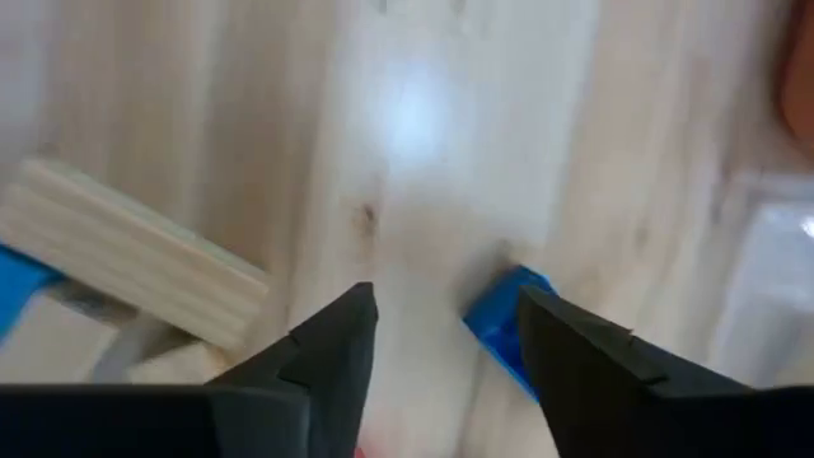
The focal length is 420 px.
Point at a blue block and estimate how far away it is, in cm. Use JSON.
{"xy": [500, 327], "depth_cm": 15.2}
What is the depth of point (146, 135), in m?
0.13
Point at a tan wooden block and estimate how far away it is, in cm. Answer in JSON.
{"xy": [121, 266], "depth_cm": 12.2}
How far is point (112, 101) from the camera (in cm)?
12.4
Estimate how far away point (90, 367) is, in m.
0.13
